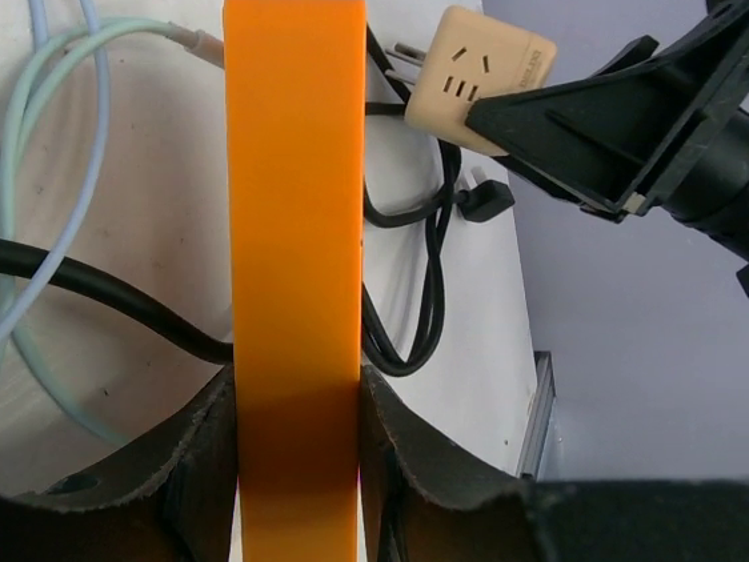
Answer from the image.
**Question:** Which direction, right or left, would a robot push the orange socket strip to get it to the beige cube-shaped adapter plug?
**Answer:** right

**Question:** Does sliding the orange socket strip across to the beige cube-shaped adapter plug bring it closer to the camera or take it farther from the camera?
**Answer:** farther

